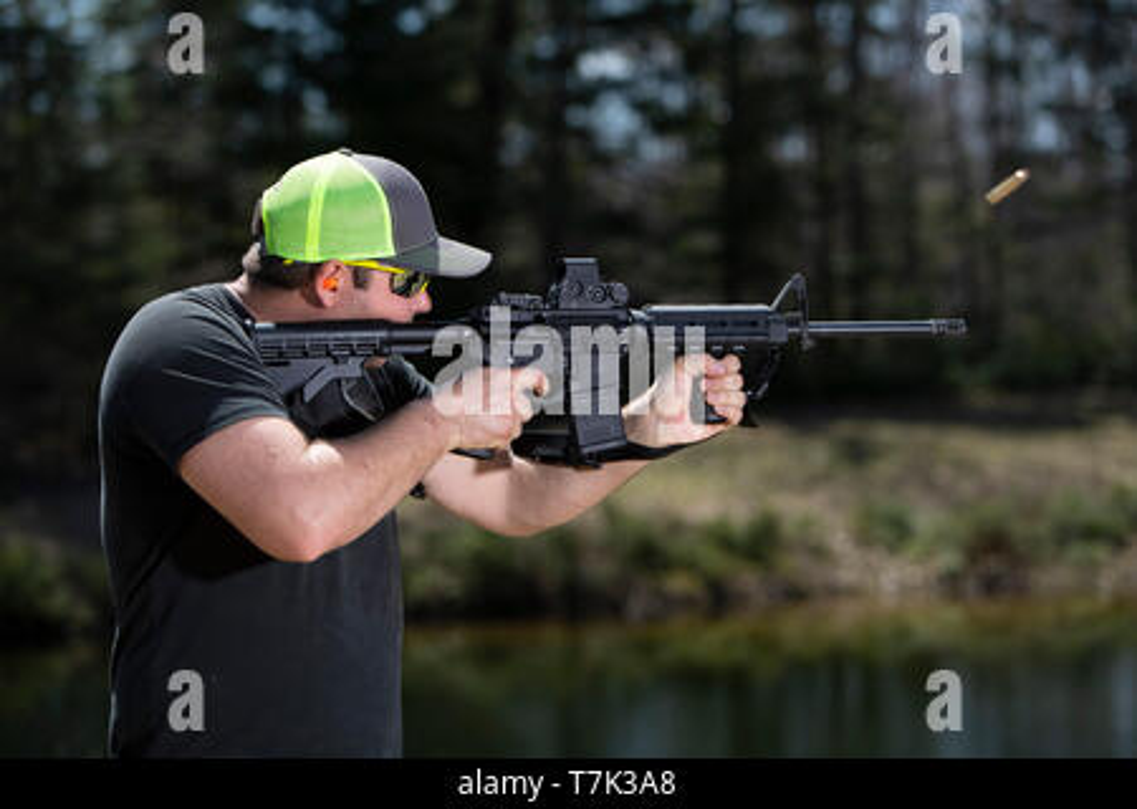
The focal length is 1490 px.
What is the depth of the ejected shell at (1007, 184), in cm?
358.8
